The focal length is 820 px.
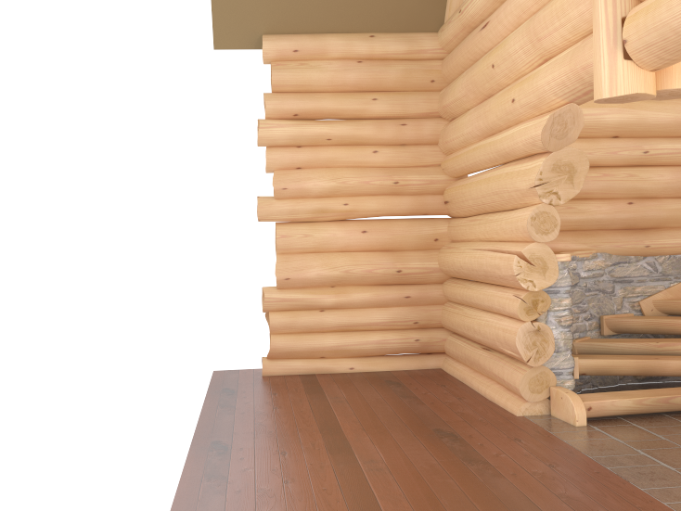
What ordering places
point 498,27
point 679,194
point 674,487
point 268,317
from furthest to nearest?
point 268,317 → point 679,194 → point 498,27 → point 674,487

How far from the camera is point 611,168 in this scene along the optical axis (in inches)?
360

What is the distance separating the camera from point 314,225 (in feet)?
35.1

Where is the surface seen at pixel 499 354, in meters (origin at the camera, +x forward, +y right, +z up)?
(8.75, 1.69, -1.05)

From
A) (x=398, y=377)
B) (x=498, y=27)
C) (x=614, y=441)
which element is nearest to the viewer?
(x=614, y=441)

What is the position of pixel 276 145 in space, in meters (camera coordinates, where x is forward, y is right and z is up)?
(10.51, -0.83, 1.42)

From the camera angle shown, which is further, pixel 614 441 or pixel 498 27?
pixel 498 27

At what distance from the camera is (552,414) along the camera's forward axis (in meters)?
7.71

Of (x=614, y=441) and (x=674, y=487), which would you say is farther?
(x=614, y=441)

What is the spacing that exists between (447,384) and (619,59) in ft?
16.5

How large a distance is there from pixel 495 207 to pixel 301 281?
2906 mm

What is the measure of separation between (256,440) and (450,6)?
6.16 metres

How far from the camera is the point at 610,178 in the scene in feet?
29.7

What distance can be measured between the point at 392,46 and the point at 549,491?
264 inches

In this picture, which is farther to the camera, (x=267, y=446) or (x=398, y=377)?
(x=398, y=377)

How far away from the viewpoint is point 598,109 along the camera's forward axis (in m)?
8.96

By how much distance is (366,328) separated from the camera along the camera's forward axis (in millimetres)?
10741

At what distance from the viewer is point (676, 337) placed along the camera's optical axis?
9.26 metres

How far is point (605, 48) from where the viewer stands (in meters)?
5.49

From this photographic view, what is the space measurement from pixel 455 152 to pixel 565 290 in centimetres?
303

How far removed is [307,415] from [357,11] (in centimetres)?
528

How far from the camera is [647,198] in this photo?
9.15 meters

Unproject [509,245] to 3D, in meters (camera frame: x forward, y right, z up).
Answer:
(8.15, 1.68, 0.10)
